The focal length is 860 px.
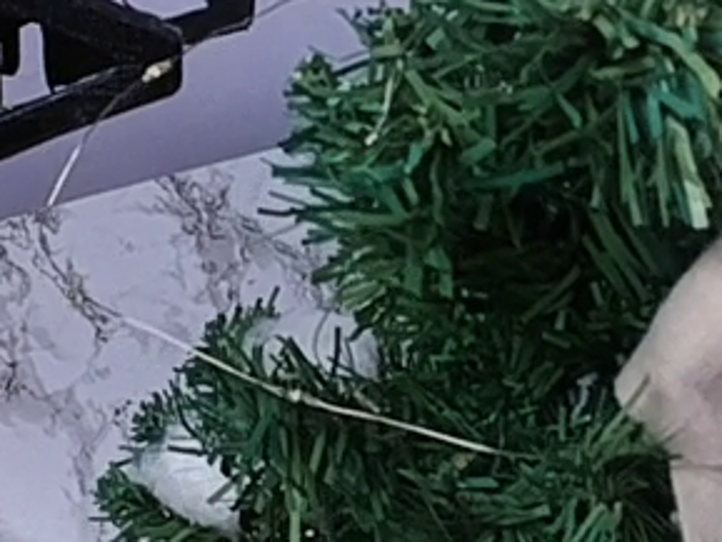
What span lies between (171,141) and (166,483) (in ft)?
1.92

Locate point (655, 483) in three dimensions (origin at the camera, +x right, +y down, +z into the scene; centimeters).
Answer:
(4.6, 3.4, 12.7)

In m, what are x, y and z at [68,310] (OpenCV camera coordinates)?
(-0.213, 0.029, 0.605)

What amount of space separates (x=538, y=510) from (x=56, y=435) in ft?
1.36

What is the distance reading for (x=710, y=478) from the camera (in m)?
0.12

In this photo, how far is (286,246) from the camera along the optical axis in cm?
68.0

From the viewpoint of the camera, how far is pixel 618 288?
0.557 ft

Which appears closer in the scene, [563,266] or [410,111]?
[410,111]

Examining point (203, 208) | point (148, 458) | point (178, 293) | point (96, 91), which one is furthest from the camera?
point (203, 208)

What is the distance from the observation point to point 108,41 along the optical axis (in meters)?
0.19

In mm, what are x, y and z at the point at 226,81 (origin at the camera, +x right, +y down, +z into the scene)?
(-127, -175, 782)

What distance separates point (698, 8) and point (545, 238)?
2.90 inches

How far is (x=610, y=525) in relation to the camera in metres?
0.12

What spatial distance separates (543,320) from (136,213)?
57.6cm

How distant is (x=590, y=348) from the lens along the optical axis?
181 millimetres

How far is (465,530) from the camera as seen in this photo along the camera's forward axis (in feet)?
0.58

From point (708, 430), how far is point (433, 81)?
0.07 meters

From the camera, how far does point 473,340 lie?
0.657ft

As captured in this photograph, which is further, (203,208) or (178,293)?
(203,208)

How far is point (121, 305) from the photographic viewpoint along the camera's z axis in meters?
0.61

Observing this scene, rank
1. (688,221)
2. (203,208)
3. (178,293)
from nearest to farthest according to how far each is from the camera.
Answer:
(688,221), (178,293), (203,208)

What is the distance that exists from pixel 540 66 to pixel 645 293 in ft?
0.23

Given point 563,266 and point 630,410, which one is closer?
point 630,410
